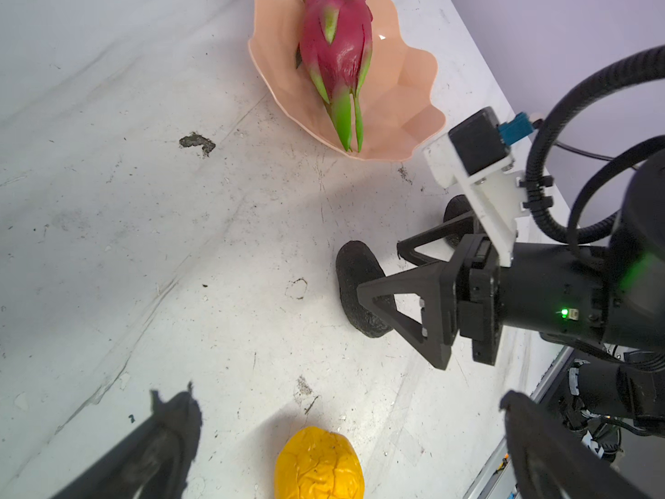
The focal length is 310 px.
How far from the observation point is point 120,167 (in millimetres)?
284

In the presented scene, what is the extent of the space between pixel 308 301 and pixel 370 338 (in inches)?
3.07

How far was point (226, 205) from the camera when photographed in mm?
309

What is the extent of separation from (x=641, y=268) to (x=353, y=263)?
0.213 meters

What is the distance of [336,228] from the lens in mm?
348

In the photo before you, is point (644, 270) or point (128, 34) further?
point (128, 34)

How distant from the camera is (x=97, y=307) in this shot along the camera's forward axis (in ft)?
0.829

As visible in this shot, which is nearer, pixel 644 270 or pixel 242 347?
pixel 644 270

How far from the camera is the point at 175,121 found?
31.3 cm

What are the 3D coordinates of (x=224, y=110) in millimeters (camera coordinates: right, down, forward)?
(-115, -142, 336)

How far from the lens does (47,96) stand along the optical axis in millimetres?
277

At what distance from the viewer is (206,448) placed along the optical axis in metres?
0.254

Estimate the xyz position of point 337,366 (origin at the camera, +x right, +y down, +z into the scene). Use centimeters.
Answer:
(0.6, 10.8, 30.9)

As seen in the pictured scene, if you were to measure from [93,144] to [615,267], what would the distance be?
39.0 centimetres

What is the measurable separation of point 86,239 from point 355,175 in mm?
266

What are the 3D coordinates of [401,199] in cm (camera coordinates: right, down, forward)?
(9.2, -6.2, 39.7)

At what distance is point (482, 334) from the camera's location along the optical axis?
0.629 ft

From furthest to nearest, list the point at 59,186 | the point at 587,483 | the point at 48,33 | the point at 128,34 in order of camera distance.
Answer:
1. the point at 128,34
2. the point at 48,33
3. the point at 59,186
4. the point at 587,483

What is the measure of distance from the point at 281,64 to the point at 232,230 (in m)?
0.186

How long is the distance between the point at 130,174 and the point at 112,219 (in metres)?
0.041

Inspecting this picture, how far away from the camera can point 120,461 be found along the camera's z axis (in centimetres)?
7.2

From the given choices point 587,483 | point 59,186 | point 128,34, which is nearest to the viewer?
point 587,483

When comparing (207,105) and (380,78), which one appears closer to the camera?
(207,105)
